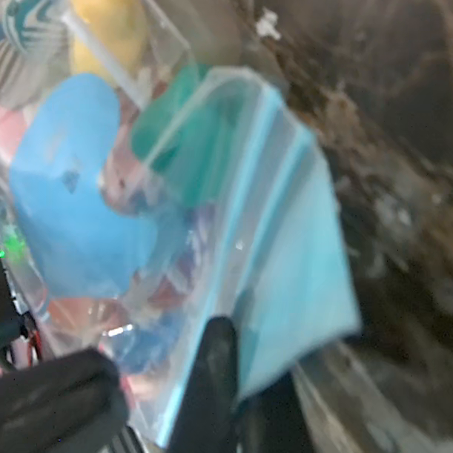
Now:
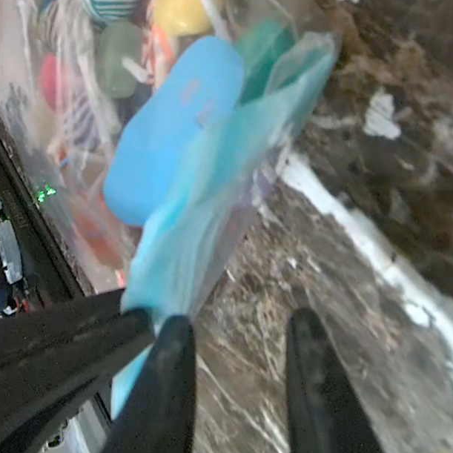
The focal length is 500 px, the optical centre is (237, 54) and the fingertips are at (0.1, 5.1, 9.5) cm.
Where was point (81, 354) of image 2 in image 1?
[10, 451]
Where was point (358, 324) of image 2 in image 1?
[319, 430]
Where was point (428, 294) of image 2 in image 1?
[389, 416]
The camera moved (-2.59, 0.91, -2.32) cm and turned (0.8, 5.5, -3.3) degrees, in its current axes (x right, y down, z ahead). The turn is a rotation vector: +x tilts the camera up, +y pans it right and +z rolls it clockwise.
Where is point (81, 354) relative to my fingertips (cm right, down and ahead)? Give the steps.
Match in image 1: (10, 451)
Lens distortion: small
Corrected for the turn = (10, 451) rotated by (-0.8, -5.5, 3.3) degrees = (-79, 468)
Disparity in x = -79 - 81 = -160 px
Pixels from centre = -79 - 237 = -316 px
Depth = (focal length * move right - pixels from centre * move ahead) / disparity = (500 * (-2.59) - (-316) * (-2.32)) / (-160) = (-1295 - 733.12) / (-160) = -2028.12 / (-160) = 12.7 cm
Right of the camera ~ -4.0 cm
Down from the camera ~ 7.1 cm
From the fingertips = (right, down, depth) - fingertips = (-4.0, 7.1, 12.7) - (0.1, 5.1, 9.5) = (-4.1, 2.0, 3.2) cm
Would the fingertips close on that exact spot? no
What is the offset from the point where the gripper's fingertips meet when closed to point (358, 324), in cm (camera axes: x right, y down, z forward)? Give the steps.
Match in image 1: (319, 430)
Lens distortion: small
Corrected for the turn = (319, 430) rotated by (-0.8, -5.5, 3.3) degrees = (249, 440)
Disparity in y = 440 - 324 = 116 px
Pixels from centre = 440 - 54 = 386 px
Depth = (focal length * move down - pixels from centre * move ahead) / disparity = (500 * 0.91 - 386 * (-2.32)) / 116 = (455 - (-895.52)) / 116 = 1350.52 / 116 = 11.6 cm
Right of the camera ~ 2.8 cm
Down from the camera ~ 5.9 cm
From the fingertips = (right, down, depth) - fingertips = (2.8, 5.9, 11.6) - (0.1, 5.1, 9.5) = (2.7, 0.8, 2.1) cm
Would the fingertips close on that exact spot? no
